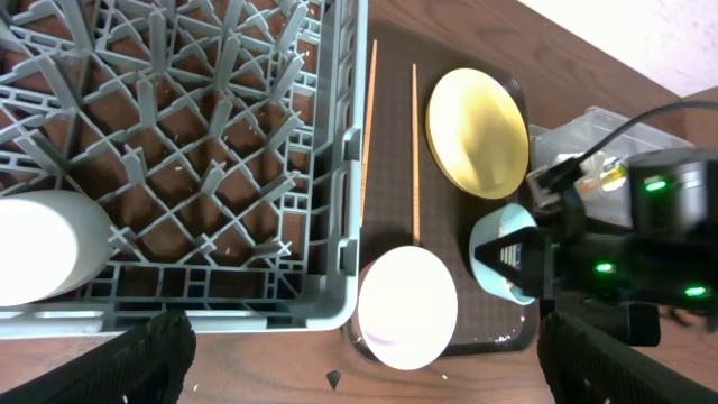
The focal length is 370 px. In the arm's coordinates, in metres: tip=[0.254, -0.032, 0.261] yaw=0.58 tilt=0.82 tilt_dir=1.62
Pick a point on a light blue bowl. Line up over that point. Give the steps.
Light blue bowl: pixel (507, 219)
Spot straight below the gripper: (217, 298)
Error right in the picture ~ 0.303 m
Error up in the picture ~ 0.090 m
Picture right, in the arm's axes = (cos(yaw), sin(yaw)) = (cos(0.58), sin(0.58)) = (0.836, 0.548)
Picture up, in the arm's axes = (-sin(yaw), cos(yaw)) = (-0.548, 0.836)
Move = error right * picture right + error up * picture up = 0.303 * (0.836, 0.548) + 0.090 * (-0.548, 0.836) = (0.204, 0.241) m
Target = tip + move = (0.254, -0.032) + (0.204, 0.241) = (0.458, 0.209) m
Distance to move = sqrt(0.204**2 + 0.241**2) = 0.316 m
Lined up already (within 0.02 m)? 0.316 >= 0.02, so no
